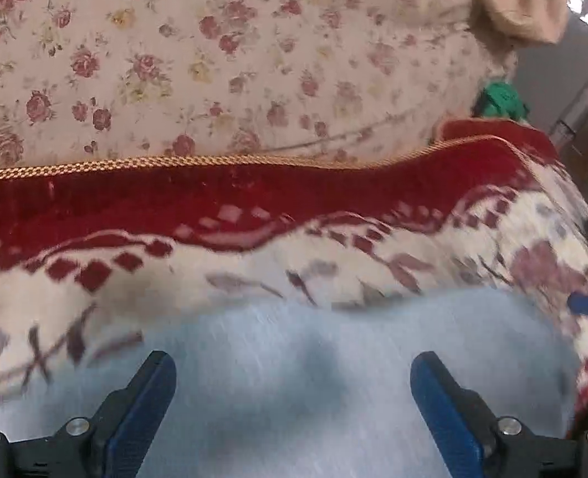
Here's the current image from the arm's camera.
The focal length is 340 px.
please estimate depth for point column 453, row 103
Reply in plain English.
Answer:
Point column 453, row 103 appears at a camera distance of 55.4 cm.
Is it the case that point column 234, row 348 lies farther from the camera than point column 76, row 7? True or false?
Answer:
False
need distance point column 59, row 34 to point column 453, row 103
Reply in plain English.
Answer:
Point column 59, row 34 and point column 453, row 103 sit about 61.8 cm from each other.
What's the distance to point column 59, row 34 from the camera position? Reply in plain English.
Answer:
In camera coordinates, point column 59, row 34 has a depth of 21.9 cm.
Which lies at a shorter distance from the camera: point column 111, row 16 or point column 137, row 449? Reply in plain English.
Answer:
Looking at point column 111, row 16 and point column 137, row 449, the camera sits closer to point column 137, row 449.
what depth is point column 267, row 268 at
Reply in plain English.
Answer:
Seen from the camera, point column 267, row 268 lies at a depth of 29.2 cm.
